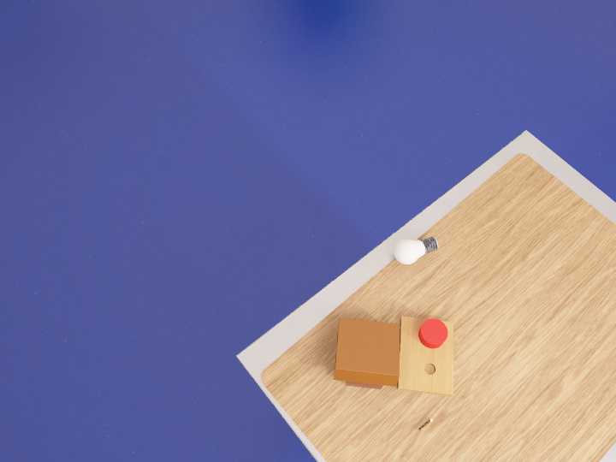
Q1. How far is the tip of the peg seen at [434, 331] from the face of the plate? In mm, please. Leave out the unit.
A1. 23

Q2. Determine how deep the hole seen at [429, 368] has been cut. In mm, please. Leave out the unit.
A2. 7

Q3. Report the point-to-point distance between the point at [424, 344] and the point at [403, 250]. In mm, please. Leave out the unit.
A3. 159

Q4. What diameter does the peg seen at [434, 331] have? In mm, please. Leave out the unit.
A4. 43

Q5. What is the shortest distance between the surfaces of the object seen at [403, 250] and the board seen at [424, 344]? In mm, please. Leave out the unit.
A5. 91

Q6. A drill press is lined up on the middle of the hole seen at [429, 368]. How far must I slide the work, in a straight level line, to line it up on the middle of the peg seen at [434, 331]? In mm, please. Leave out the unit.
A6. 54

